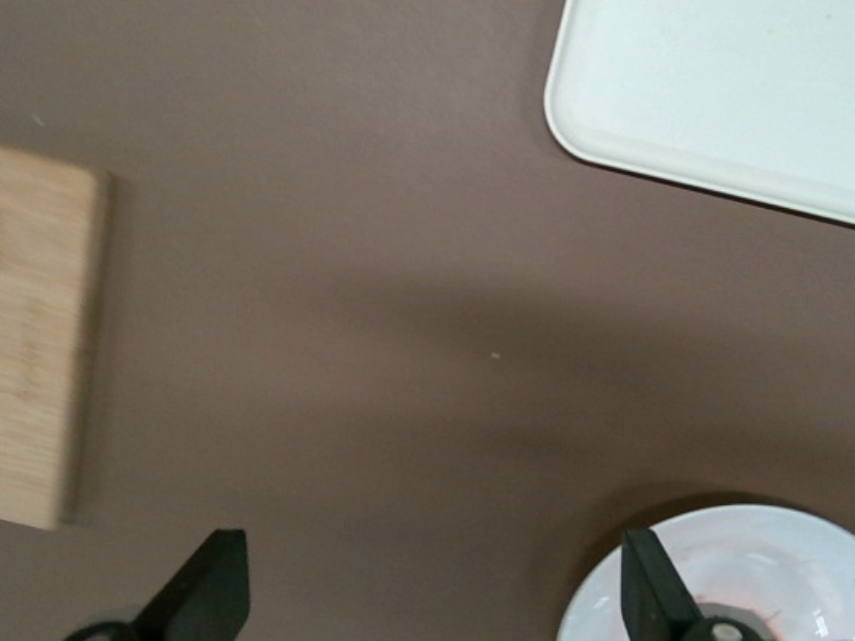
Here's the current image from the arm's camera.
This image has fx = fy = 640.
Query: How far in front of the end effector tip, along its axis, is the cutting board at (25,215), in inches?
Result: approx. 8.6 inches
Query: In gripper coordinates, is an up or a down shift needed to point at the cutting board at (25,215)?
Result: up
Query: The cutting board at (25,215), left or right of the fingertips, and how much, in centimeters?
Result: left by 25.8 centimeters
